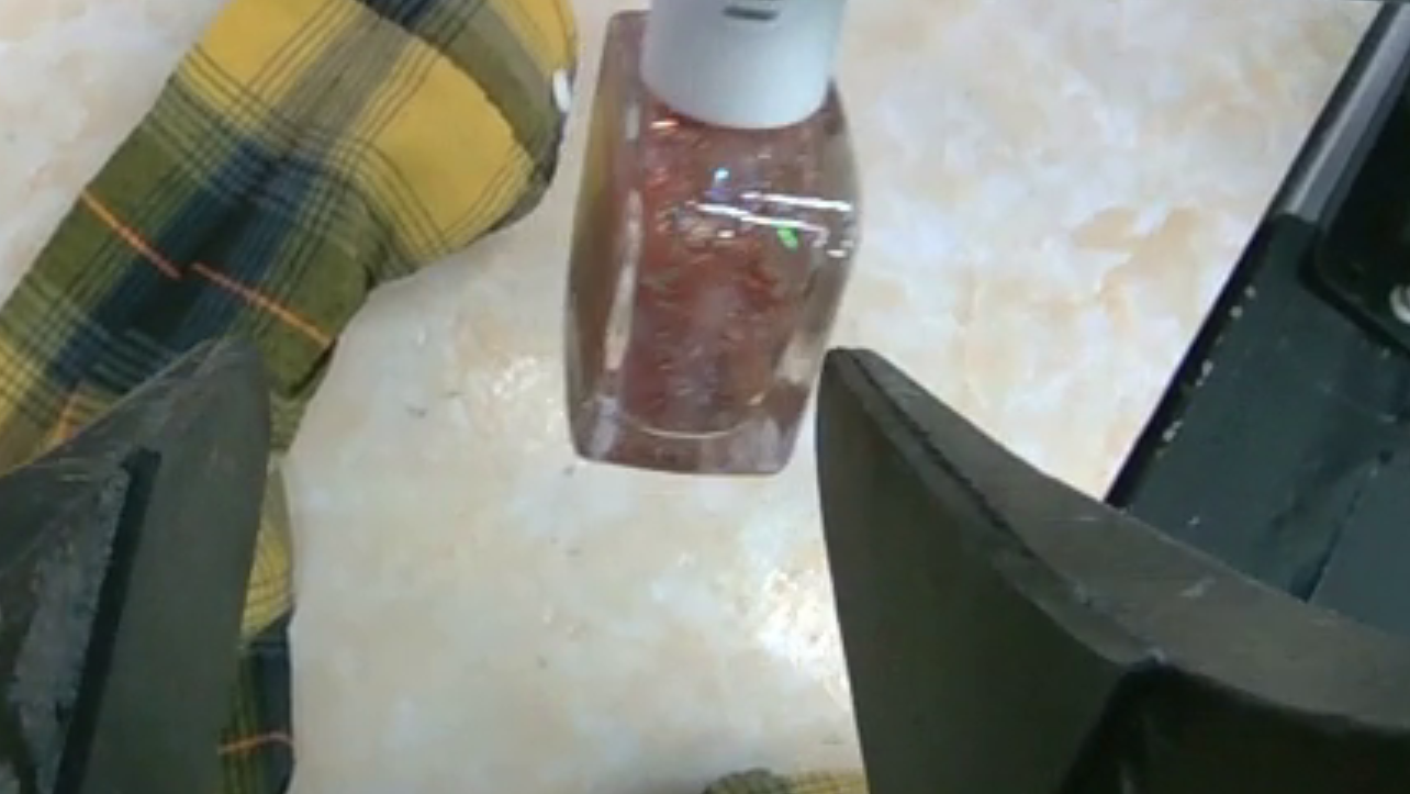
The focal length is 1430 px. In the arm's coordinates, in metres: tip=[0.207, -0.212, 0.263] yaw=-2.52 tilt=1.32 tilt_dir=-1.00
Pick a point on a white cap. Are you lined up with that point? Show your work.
White cap: pixel (736, 44)
Going straight down, the gripper lands at: (530, 386)
Offset right in the image ≈ 0.007 m
Offset up in the image ≈ 0.013 m
Image right, in the arm's axes = (cos(yaw), sin(yaw)) = (cos(-2.52), sin(-2.52)) = (-0.813, -0.582)
Image up, in the arm's axes = (-sin(yaw), cos(yaw)) = (0.582, -0.813)
Move = offset right × image right + offset up × image up = 0.007 × (-0.813, -0.582) + 0.013 × (0.582, -0.813) = (0.002, -0.015) m
Goal = tip + move = (0.207, -0.212) + (0.002, -0.015) = (0.209, -0.227) m
Length of the move = √(0.002² + (-0.015)²) = 0.015 m
Lined up (within 0.02 m)? 0.015 < 0.02, so yes
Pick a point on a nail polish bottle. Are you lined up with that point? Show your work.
Nail polish bottle: pixel (716, 199)
Going straight down, the gripper lands at: (530, 386)
Offset right in the image ≈ 0.007 m
Offset up in the image ≈ 0.003 m
Image right, in the arm's axes = (cos(yaw), sin(yaw)) = (cos(-2.52), sin(-2.52)) = (-0.813, -0.582)
Image up, in the arm's axes = (-sin(yaw), cos(yaw)) = (0.582, -0.813)
Move = offset right × image right + offset up × image up = 0.007 × (-0.813, -0.582) + 0.003 × (0.582, -0.813) = (-0.004, -0.007) m
Goal = tip + move = (0.207, -0.212) + (-0.004, -0.007) = (0.203, -0.219) m
Length of the move = √((-0.004)² + (-0.007)²) = 0.008 m
Lined up (within 0.02 m)? 0.008 < 0.02, so yes
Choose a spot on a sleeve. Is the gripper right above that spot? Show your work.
Sleeve: pixel (337, 149)
Going straight down, the gripper lands at: (530, 386)
Offset right in the image ≈ -0.014 m
Offset up in the image ≈ 0.122 m
Image right, in the arm's axes = (cos(yaw), sin(yaw)) = (cos(-2.52), sin(-2.52)) = (-0.813, -0.582)
Image up, in the arm's axes = (-sin(yaw), cos(yaw)) = (0.582, -0.813)
Move = offset right × image right + offset up × image up = -0.014 × (-0.813, -0.582) + 0.122 × (0.582, -0.813) = (0.082, -0.091) m
Goal = tip + move = (0.207, -0.212) + (0.082, -0.091) = (0.289, -0.303) m
Length of the move = √(0.082² + (-0.091)²) = 0.122 m
Lined up (within 0.02 m)? 0.122 ≥ 0.02, so no
